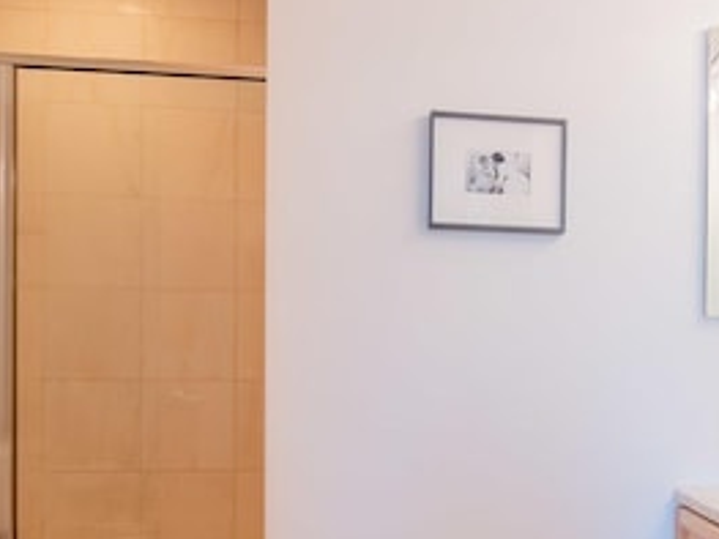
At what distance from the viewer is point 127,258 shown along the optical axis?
9.28ft

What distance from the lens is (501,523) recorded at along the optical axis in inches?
63.3

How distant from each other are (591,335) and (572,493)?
0.38 meters

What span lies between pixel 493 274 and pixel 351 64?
22.4 inches

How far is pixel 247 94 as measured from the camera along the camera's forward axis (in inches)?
112

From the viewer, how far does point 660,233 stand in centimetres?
164

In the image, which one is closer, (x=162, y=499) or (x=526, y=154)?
(x=526, y=154)

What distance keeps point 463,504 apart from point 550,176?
0.79m

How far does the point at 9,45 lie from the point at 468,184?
2.10m

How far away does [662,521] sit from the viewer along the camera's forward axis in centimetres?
156

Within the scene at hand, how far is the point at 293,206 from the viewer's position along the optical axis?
67.8 inches

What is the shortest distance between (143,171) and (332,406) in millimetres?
1498

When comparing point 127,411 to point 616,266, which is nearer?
point 616,266

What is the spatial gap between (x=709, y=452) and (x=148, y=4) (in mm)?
2563

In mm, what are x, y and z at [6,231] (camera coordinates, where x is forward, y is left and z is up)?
(2512, 998, 92)

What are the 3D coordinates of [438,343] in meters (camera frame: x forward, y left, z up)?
(1.66, -0.19, -0.17)

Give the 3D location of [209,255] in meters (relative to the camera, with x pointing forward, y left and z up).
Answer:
(2.84, 0.50, 0.03)

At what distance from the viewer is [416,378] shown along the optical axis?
5.45 ft

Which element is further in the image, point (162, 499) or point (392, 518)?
point (162, 499)

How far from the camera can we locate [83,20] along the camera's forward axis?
308cm

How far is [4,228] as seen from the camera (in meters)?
2.51
